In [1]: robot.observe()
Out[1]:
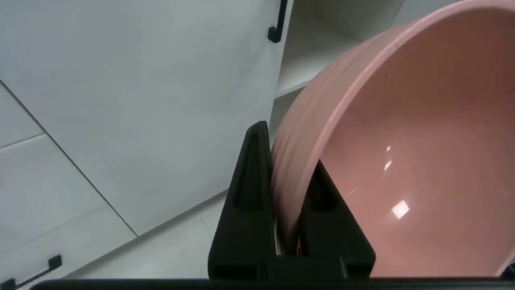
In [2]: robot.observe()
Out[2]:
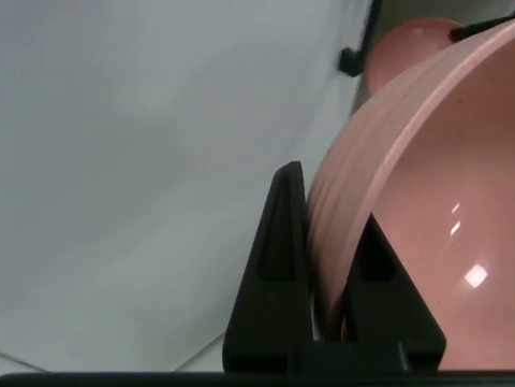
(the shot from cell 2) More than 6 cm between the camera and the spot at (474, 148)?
Yes.

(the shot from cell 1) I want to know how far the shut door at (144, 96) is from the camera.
39 cm.

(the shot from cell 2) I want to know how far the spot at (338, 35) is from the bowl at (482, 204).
21 cm.

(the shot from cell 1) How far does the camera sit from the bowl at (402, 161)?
16 cm.

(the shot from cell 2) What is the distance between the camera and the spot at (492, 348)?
14 cm.

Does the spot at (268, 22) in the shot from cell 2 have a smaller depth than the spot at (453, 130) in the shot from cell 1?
No.

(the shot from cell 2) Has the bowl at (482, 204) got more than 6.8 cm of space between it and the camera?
Yes.

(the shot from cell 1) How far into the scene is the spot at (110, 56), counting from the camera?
32 cm.

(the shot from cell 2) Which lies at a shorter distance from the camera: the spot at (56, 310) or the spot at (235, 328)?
The spot at (235, 328).

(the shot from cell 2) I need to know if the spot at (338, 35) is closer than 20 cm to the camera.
No.

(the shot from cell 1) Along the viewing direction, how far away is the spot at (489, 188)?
14 cm.

